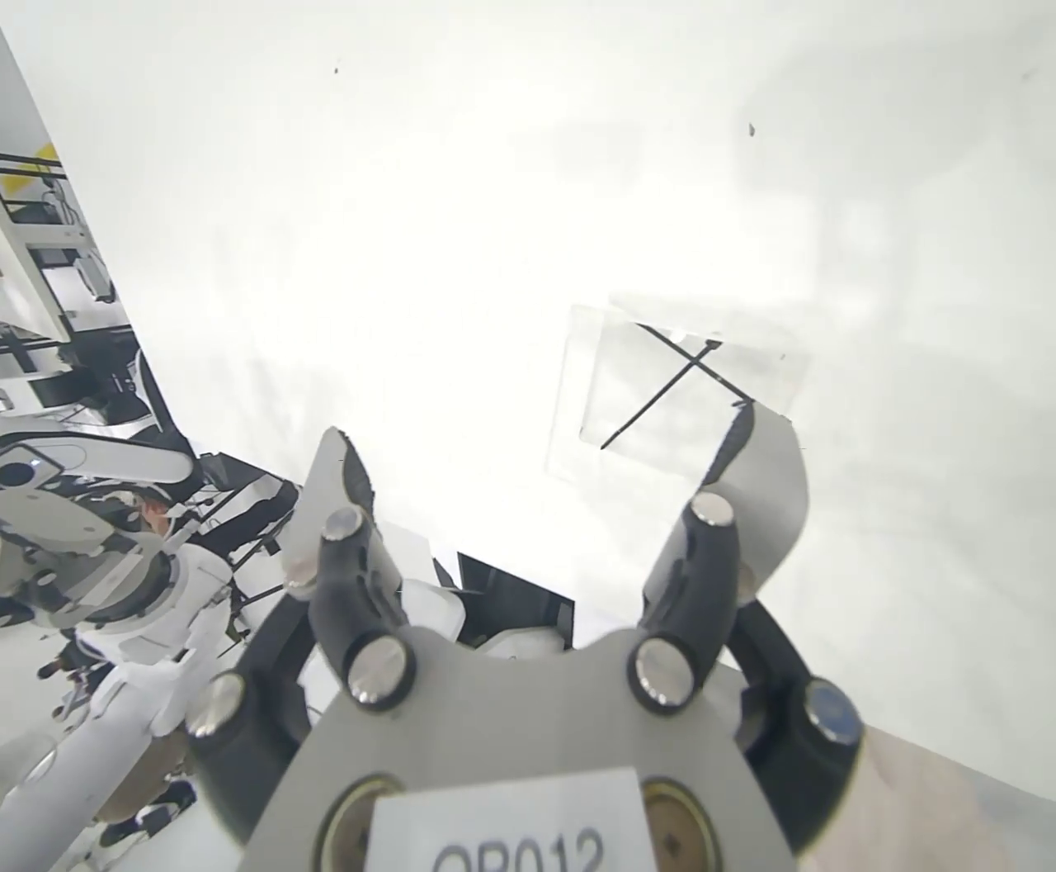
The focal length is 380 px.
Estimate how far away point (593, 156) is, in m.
0.172
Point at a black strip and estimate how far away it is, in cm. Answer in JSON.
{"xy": [713, 343], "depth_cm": 17.3}
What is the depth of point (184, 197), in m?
0.348
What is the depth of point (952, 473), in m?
0.147
